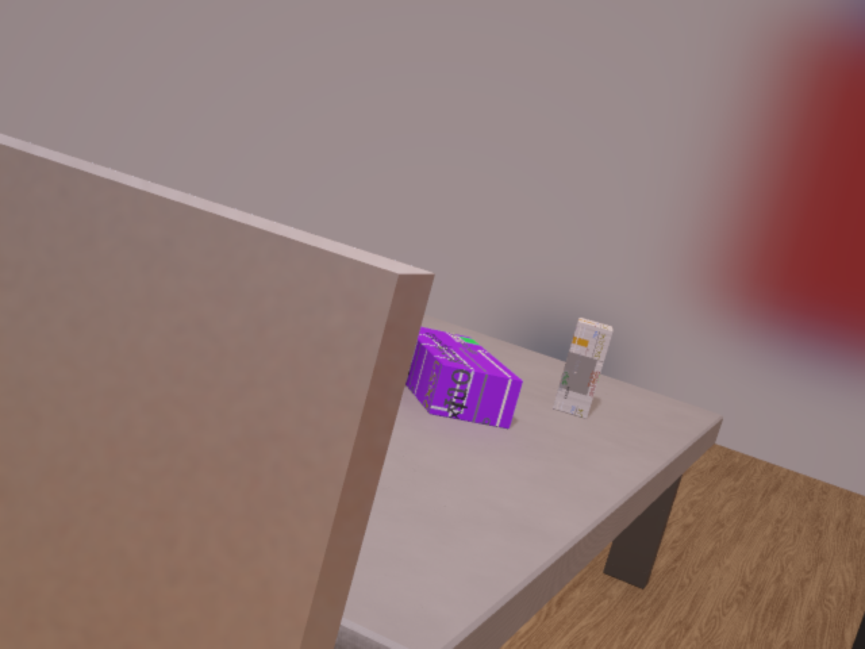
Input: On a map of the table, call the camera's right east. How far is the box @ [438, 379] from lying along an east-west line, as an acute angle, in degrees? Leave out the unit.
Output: 75
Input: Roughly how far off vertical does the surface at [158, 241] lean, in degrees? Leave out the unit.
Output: 0
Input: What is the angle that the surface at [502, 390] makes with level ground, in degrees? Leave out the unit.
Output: 90
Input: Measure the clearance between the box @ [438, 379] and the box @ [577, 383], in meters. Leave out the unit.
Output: 0.070
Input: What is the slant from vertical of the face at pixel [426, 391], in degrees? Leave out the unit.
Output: 0
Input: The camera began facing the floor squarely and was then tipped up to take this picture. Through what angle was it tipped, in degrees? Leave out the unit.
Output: 81
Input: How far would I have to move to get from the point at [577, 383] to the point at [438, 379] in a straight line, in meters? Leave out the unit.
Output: 0.165
